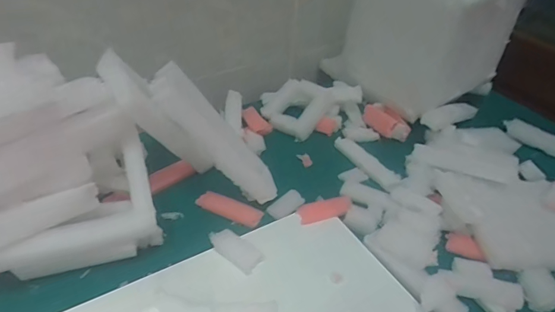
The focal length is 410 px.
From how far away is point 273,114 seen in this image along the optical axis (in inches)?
27.59

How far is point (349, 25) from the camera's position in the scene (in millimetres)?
739

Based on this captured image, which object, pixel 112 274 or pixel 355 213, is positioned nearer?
pixel 112 274

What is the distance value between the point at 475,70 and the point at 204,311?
1.911 ft

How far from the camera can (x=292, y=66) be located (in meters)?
0.830

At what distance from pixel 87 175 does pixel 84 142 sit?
0.037 m

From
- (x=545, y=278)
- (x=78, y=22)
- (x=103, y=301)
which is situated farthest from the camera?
(x=78, y=22)

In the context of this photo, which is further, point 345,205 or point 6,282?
point 345,205

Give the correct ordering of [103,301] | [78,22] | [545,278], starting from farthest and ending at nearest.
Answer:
[78,22] > [545,278] > [103,301]

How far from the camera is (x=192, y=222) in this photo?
0.536 meters

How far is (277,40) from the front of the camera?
0.792 m

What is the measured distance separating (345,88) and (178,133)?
37.8 centimetres

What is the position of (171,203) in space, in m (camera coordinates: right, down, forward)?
(-0.142, 0.063, 0.547)

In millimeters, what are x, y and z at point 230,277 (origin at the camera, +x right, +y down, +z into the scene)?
(-52, 135, 457)

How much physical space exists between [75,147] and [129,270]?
158 millimetres

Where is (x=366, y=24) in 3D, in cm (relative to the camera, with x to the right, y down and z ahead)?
(14.9, -22.0, 68.7)

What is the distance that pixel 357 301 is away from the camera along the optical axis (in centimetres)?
45.1

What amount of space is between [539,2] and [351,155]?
1.928ft

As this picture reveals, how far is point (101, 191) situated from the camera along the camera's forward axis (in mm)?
531

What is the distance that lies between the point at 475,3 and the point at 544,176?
27.3 cm

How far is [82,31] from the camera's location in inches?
22.74

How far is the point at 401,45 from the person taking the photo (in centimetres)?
63.6

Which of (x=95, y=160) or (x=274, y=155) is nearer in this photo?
(x=95, y=160)
